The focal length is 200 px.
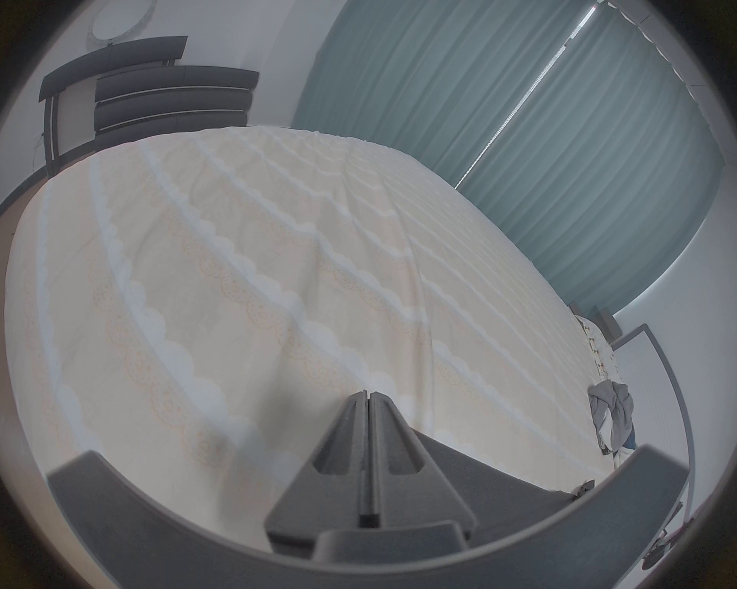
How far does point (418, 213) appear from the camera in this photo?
0.381 m

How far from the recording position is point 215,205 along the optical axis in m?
0.157

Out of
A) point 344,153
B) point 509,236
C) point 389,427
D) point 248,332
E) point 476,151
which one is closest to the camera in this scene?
point 389,427

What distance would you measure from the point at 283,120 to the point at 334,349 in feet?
8.166

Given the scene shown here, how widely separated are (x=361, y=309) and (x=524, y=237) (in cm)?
162.3

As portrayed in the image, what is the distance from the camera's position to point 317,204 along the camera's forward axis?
231mm

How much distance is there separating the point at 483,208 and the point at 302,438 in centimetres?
163.9

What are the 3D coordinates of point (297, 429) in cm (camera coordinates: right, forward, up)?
(-3.9, 9.3, -7.4)

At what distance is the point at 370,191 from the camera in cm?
33.6

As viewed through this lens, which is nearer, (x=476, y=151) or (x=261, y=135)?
(x=261, y=135)

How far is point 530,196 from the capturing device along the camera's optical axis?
1071mm

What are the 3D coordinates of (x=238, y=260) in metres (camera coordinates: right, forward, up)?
(-0.102, 0.138, 0.027)

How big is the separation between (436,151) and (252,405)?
171.2 cm

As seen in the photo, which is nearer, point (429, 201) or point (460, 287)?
point (460, 287)

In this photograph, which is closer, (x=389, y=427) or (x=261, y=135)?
(x=389, y=427)

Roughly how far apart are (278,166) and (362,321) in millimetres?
268

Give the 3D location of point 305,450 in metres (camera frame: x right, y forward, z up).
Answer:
(-0.034, 0.088, -0.084)

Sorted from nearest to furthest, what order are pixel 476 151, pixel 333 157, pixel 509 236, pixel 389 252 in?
pixel 389 252, pixel 333 157, pixel 476 151, pixel 509 236

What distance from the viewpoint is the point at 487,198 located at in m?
1.228

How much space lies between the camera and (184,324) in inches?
3.65

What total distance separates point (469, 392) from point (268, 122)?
2.450 meters

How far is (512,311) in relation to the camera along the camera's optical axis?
13.21 inches

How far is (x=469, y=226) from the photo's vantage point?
55.3 cm
